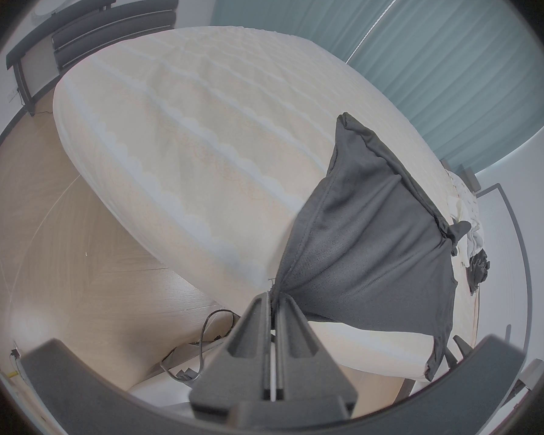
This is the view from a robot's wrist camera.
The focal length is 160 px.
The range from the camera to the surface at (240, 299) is 5 in.
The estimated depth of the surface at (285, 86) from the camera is 10 in.
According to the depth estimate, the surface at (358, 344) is 5 in from the camera.
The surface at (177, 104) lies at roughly 6 in from the camera.
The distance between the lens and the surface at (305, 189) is 6 in.
